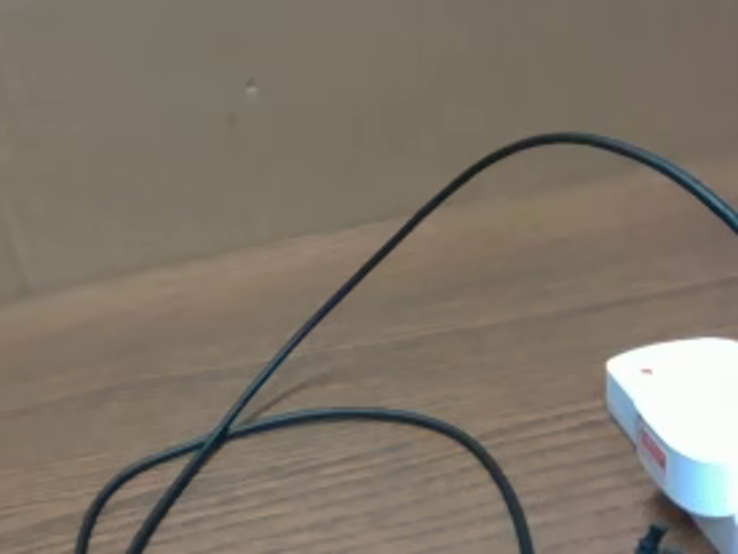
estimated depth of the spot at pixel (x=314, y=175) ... 61.9 centimeters
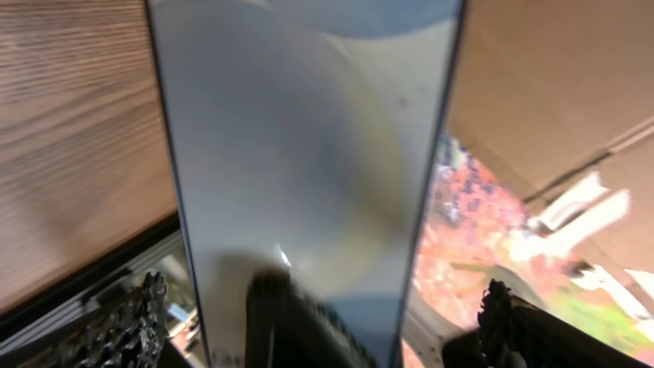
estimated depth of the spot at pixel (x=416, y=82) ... 7.9 centimeters
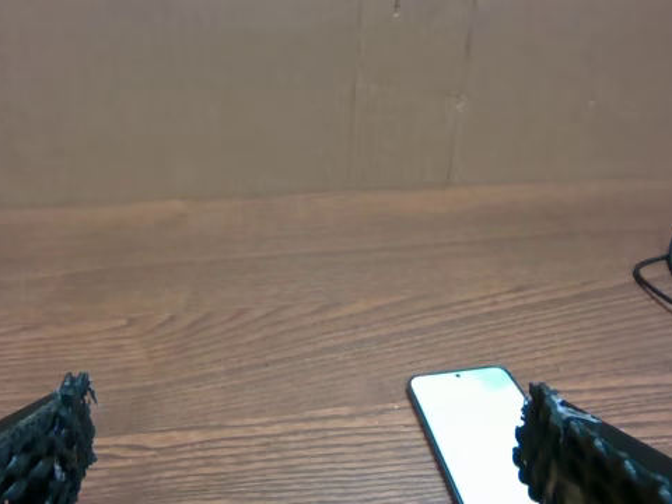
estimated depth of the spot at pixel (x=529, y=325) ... 39.5 centimeters
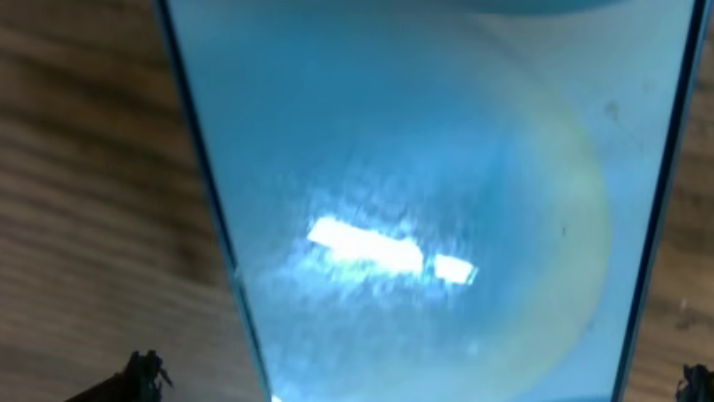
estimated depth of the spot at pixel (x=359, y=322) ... 10.6 centimeters
